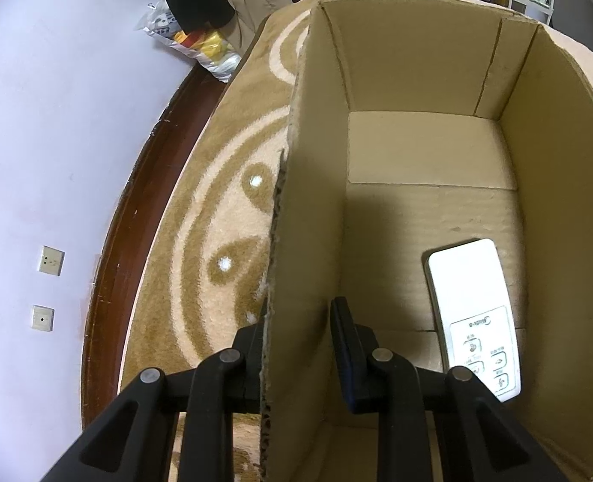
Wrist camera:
Query: how far pixel (382, 288) from the crumpled plastic snack bag seen at (196, 43)
Give it in inches.
Result: 40.5 in.
Query: Which of the two, the box seen at (307, 223) or the crumpled plastic snack bag seen at (196, 43), is further from the camera?
Result: The crumpled plastic snack bag.
Query: Which is at a greater distance from the camera, pixel (382, 288) or pixel (172, 263)?
Result: Pixel (172, 263).
Query: Can you estimate how far pixel (491, 171) is from the box seen at (307, 223)? Give it in inches.
Result: 6.2 in.
Query: depth from camera for pixel (185, 88)
Give it in inches.
Result: 36.8 in.
Query: Work out whether pixel (417, 26) or pixel (491, 171) is the more distant one.
Result: Pixel (491, 171).
Query: Pixel (189, 174) or pixel (461, 147): which one is nearer the camera?
Result: Pixel (461, 147).
